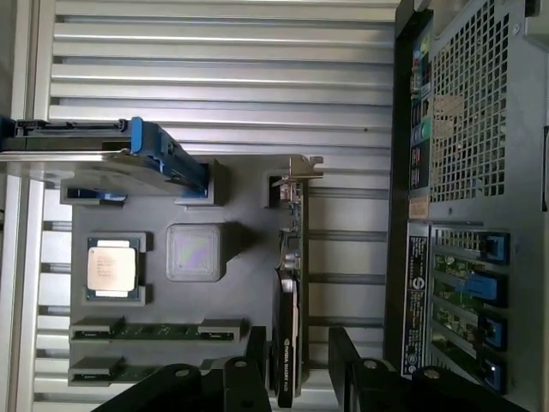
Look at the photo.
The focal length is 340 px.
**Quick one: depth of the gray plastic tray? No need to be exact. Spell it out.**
thirty centimetres

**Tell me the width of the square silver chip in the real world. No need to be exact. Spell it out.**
four centimetres

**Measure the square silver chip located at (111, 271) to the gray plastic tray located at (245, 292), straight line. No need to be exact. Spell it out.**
twelve centimetres

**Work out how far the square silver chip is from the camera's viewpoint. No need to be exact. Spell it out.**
twenty-nine centimetres

